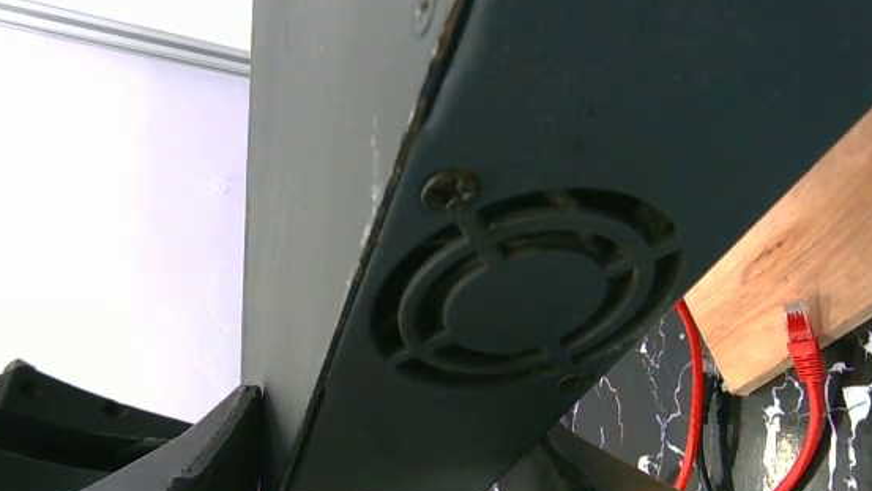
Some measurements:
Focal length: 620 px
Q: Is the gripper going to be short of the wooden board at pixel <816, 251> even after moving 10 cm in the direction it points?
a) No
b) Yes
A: b) Yes
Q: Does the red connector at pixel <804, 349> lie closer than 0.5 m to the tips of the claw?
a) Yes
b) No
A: a) Yes
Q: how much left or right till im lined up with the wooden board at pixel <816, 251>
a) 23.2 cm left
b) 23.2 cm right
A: b) 23.2 cm right
